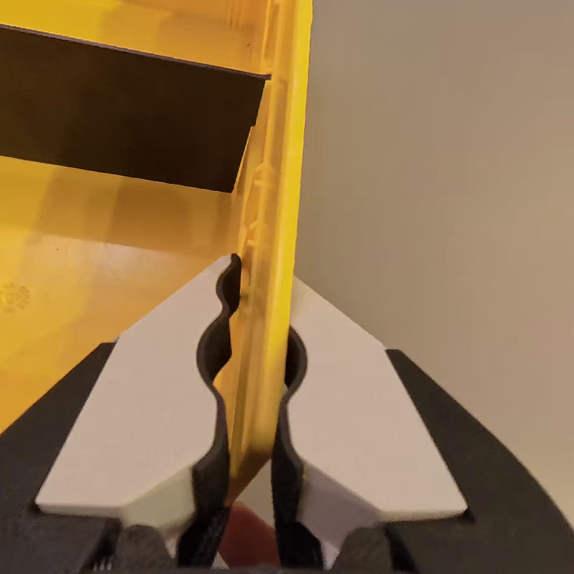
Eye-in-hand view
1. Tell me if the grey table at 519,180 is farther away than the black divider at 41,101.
Yes
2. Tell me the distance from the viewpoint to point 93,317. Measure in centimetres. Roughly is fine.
Along the camera's viewing axis, point 93,317 is 18 cm out.
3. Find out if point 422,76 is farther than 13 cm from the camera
Yes
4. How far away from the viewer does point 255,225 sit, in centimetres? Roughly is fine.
The camera is separated from point 255,225 by 13 cm.
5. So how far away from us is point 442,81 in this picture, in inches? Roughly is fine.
Point 442,81 lies at roughly 12 in from the camera.
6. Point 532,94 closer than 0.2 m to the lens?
No
